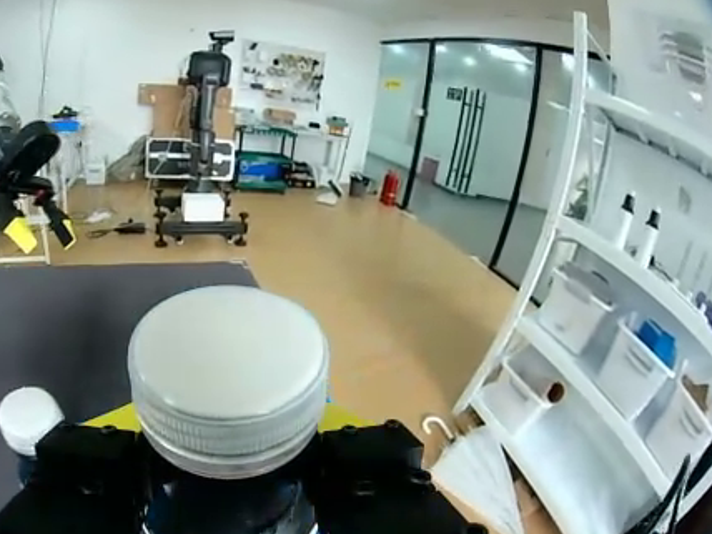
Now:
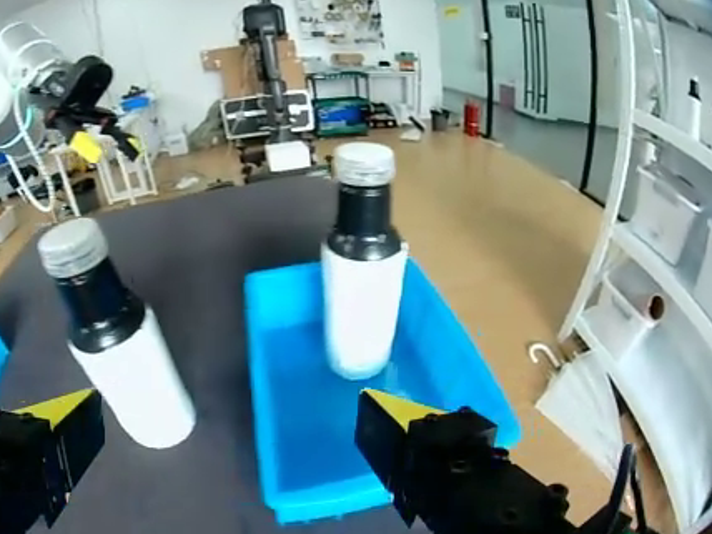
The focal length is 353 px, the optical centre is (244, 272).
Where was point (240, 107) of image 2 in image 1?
[165, 148]
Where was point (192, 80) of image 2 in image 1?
[124, 111]
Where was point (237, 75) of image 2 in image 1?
[168, 114]
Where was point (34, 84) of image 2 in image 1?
out of view
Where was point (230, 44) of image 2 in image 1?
[169, 81]
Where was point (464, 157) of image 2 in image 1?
[377, 226]
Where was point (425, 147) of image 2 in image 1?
[339, 212]
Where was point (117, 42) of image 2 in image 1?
[63, 56]
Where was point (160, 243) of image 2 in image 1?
[78, 323]
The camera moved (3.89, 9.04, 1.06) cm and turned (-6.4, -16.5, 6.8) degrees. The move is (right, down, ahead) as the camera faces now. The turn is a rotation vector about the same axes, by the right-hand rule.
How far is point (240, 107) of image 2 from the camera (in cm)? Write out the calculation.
Same point in image 1: (165, 148)
Lens distortion: too large to triangulate
Depth by eye ≈ 328.4 cm
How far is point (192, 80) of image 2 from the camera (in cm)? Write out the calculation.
Same point in image 1: (124, 111)
Lens distortion: too large to triangulate
Depth by eye ≈ 367.3 cm
